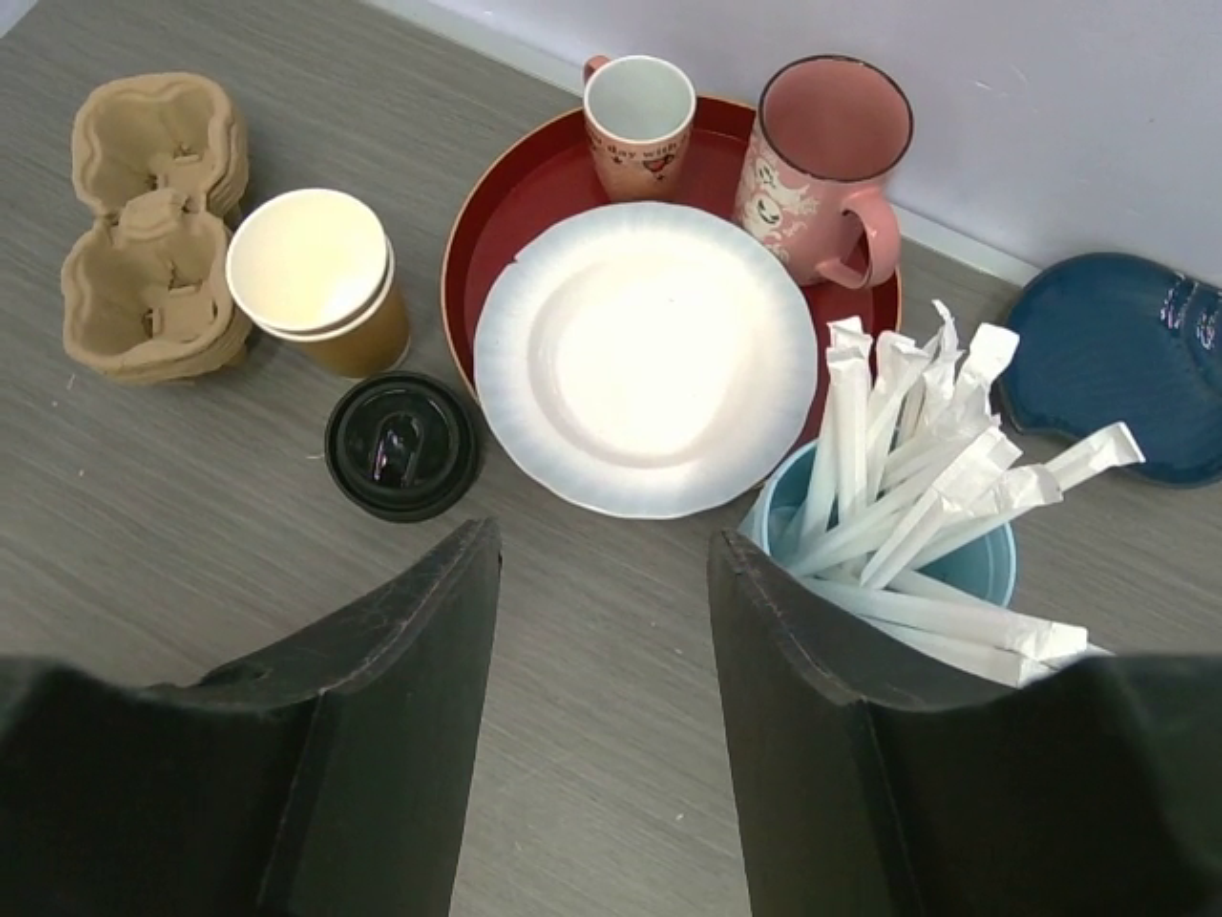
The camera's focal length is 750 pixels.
1. How about the black lid, does it exceed 7 centimeters across?
Yes
2. ok so the black lid and the red plate located at [545, 182], which one is further away from the camera in this shot
The red plate
3. How far is the dark blue dish from where the picture was taken?
About 48.9 centimeters
4. how far away is the white paper plate located at [646, 352] from the camera in this shot
About 48.7 centimeters
